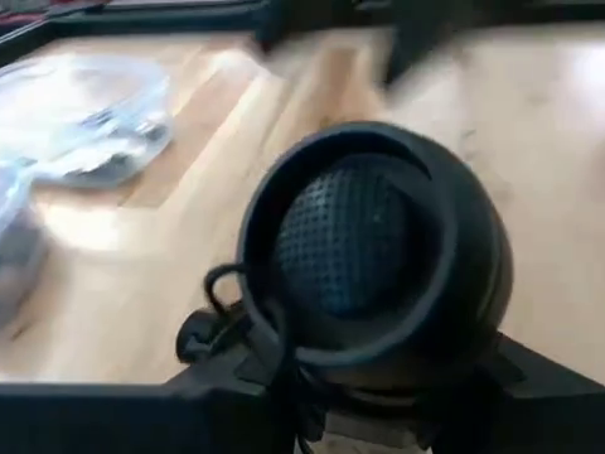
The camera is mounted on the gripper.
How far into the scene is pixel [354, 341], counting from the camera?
0.062 metres
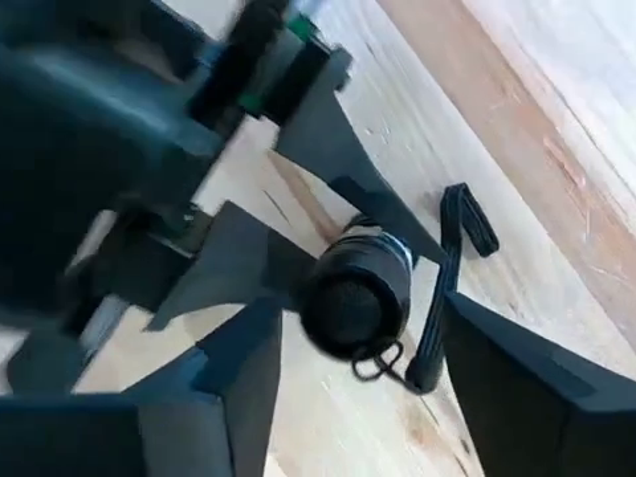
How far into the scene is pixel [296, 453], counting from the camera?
0.247 metres
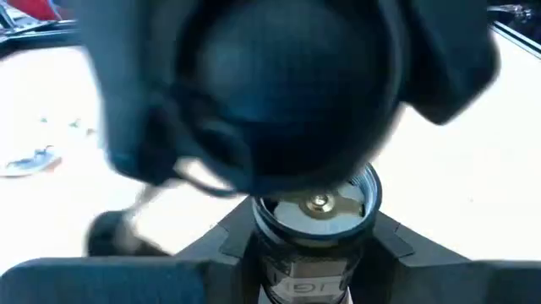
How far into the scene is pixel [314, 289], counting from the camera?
0.076 metres
